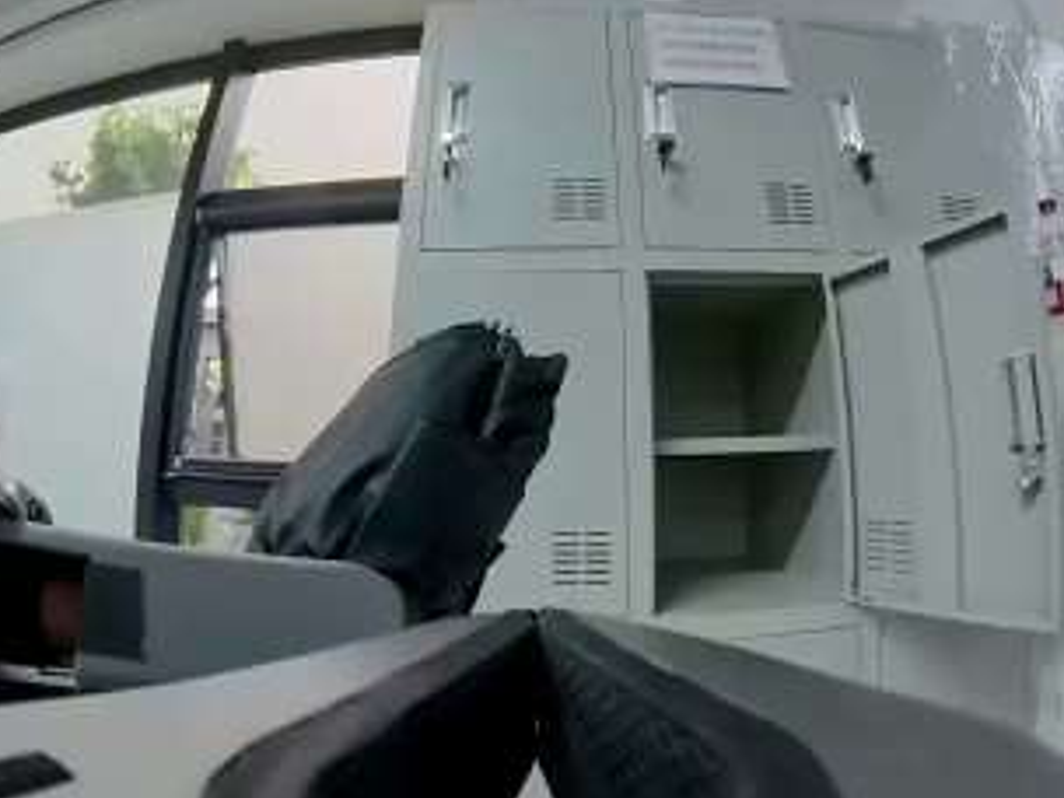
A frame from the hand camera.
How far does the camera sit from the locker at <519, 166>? 69.4 centimeters
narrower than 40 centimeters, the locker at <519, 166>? Yes
